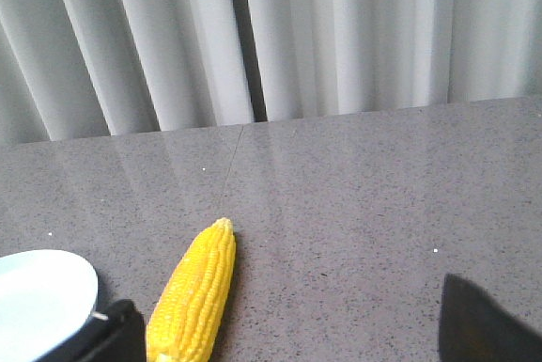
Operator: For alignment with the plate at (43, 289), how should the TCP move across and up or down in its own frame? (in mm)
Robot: 239 left; 165 down
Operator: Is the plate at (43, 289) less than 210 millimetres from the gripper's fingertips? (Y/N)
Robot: N
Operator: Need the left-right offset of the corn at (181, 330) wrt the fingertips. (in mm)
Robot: 78 left
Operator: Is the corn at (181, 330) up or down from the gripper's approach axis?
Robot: down
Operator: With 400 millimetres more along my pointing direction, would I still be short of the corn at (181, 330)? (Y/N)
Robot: N
